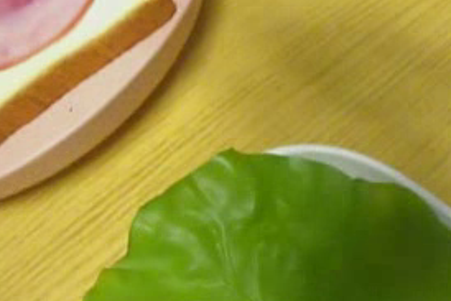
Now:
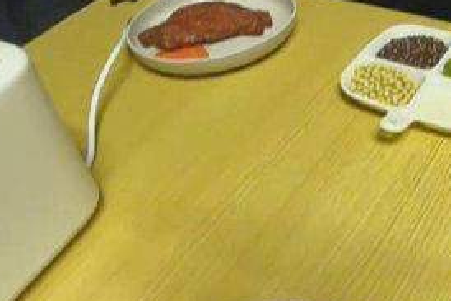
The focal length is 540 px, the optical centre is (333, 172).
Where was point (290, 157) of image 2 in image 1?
out of view
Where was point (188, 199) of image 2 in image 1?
out of view
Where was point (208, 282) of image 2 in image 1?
out of view
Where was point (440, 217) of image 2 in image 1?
out of view
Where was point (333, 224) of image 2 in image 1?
out of view
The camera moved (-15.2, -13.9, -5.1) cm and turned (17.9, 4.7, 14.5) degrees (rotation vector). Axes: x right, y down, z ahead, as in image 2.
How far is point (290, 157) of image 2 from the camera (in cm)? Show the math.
Same point in image 1: out of view, so can't triangulate
Depth ≈ 45.6 cm
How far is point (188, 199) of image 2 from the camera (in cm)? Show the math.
Same point in image 1: out of view, so can't triangulate
Depth ≈ 42.7 cm
